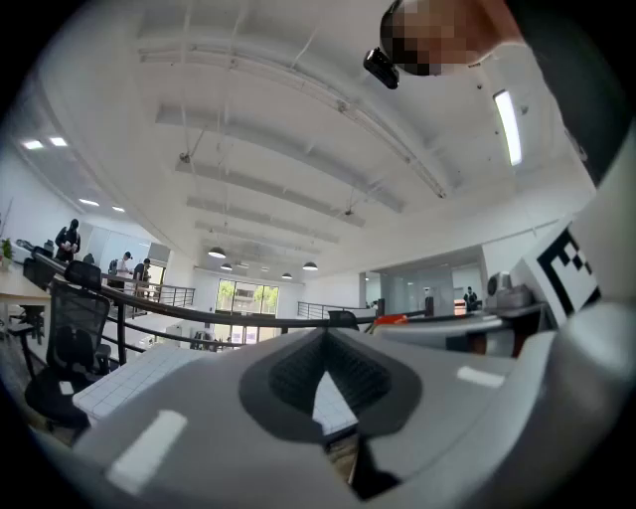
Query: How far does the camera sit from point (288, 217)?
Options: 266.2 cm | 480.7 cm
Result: 480.7 cm
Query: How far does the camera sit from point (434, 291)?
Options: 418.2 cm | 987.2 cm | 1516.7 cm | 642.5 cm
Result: 418.2 cm
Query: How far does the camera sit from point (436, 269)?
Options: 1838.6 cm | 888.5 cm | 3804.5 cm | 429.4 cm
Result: 429.4 cm
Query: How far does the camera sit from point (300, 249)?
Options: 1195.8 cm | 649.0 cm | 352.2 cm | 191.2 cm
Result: 649.0 cm
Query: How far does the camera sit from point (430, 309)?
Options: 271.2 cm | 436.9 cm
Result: 271.2 cm
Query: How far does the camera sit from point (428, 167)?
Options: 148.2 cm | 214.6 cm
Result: 214.6 cm
